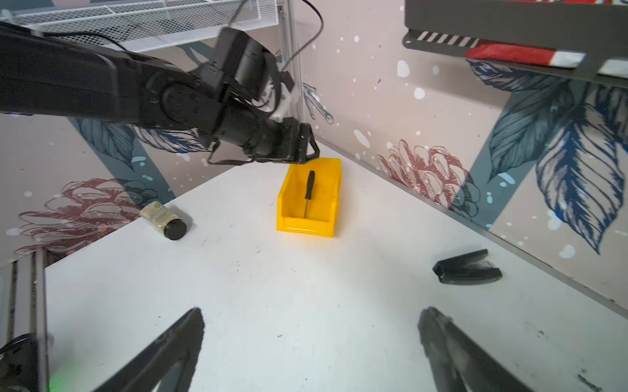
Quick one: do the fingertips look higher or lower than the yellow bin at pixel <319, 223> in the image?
lower
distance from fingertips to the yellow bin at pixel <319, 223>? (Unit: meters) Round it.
approximately 0.36 m
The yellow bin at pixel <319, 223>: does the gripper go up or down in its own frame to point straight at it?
down
